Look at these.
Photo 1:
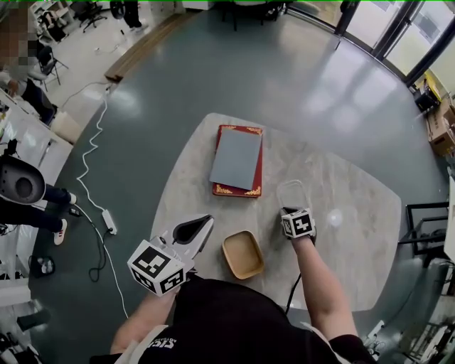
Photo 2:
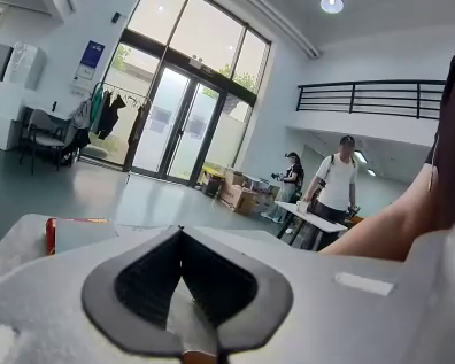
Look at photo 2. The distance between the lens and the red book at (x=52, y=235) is 0.26 m.
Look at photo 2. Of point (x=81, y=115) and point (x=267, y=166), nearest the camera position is point (x=81, y=115).
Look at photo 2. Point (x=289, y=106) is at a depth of 4.60 m.
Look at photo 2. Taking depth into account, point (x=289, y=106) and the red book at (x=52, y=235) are 5.30 m apart.
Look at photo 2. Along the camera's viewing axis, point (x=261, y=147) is 4.46 m out.
